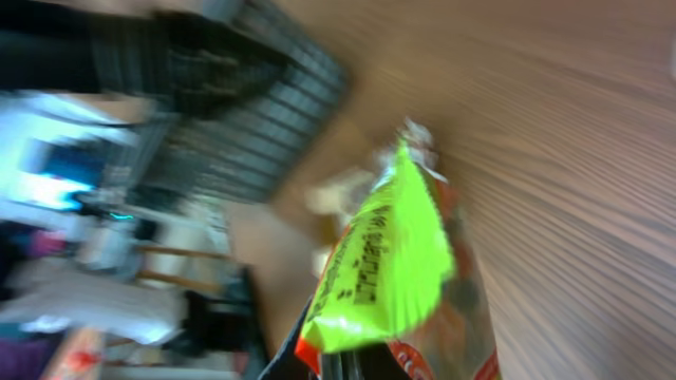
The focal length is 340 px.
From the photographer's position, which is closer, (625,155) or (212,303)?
(625,155)

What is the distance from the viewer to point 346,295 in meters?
0.071

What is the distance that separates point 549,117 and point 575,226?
0.402ft

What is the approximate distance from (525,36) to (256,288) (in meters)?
0.597

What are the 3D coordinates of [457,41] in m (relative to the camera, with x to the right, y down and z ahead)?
(0.181, -0.216, 0.500)

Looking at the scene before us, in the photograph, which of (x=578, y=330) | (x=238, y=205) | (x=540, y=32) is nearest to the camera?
(x=578, y=330)

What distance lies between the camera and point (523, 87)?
1.307ft

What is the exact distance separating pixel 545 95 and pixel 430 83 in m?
0.171

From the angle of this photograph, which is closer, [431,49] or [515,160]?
[515,160]

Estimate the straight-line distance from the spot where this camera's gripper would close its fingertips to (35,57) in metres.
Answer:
0.251

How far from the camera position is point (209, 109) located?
9.32 inches

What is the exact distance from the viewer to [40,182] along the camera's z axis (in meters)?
2.417

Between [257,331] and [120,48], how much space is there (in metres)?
0.493

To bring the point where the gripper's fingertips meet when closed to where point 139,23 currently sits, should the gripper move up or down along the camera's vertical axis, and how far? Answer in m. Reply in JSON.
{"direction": "up", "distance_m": 0.149}

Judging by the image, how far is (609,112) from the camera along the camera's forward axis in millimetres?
323

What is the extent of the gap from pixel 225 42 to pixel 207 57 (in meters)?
0.015

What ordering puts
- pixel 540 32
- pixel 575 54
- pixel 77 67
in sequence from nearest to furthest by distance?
pixel 77 67 < pixel 575 54 < pixel 540 32

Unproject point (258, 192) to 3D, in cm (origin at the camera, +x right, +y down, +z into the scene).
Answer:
(-15.8, 0.8, 70.7)

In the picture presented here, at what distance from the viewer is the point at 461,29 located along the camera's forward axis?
504mm

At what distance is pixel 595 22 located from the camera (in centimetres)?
36.3

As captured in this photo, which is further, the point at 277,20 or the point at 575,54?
the point at 277,20

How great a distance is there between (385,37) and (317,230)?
37.9 cm

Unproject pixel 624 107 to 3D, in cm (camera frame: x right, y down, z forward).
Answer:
(27.0, -7.6, 31.5)

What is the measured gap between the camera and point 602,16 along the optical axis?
0.360m

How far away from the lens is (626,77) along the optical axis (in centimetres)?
32.3

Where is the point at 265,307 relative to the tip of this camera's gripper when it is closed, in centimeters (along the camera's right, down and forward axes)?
(-12.5, 18.1, 52.3)

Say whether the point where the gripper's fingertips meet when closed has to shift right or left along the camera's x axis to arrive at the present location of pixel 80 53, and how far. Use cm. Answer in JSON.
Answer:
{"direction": "left", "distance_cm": 16.6}
